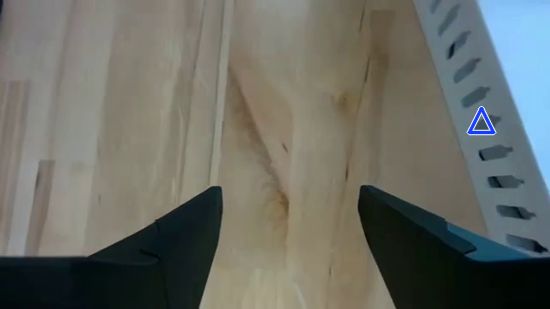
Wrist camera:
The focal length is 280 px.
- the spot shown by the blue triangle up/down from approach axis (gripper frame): 22 mm up.
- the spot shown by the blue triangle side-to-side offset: 95 mm to the right.
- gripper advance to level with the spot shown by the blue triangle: 43 mm.
